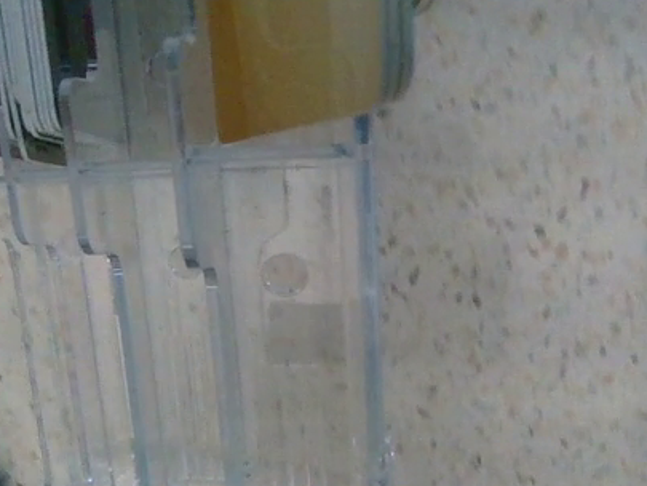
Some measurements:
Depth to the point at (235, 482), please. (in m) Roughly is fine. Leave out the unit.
0.17
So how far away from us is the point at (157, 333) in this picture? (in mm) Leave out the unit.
167
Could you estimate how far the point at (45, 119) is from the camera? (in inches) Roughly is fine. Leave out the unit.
5
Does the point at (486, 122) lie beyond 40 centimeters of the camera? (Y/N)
N
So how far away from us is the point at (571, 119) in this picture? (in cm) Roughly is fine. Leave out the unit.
16
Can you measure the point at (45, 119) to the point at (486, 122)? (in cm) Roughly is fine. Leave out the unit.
10
